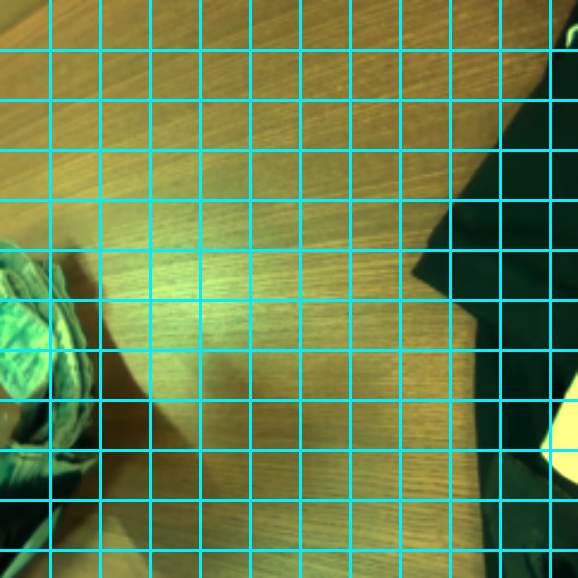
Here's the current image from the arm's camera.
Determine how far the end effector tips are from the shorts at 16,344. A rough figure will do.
The fingertips are 26 centimeters from the shorts at 16,344.
